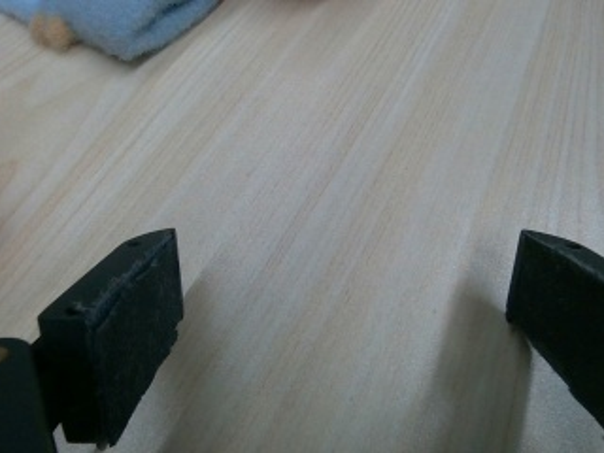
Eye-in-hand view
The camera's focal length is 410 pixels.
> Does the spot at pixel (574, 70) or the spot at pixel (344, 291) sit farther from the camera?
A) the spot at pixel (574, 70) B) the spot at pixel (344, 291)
A
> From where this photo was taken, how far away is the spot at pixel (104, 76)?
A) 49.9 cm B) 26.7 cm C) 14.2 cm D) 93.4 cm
C
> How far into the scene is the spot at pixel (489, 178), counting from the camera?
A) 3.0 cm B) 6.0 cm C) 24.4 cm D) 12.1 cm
D
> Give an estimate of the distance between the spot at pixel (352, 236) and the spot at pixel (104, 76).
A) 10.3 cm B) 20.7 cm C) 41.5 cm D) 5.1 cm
A
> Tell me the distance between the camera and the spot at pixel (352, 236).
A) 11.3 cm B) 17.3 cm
A
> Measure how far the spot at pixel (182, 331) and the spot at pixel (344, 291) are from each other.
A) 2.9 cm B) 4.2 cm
B
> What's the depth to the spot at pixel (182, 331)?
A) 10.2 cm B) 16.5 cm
A
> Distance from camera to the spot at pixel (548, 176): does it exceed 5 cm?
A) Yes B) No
A
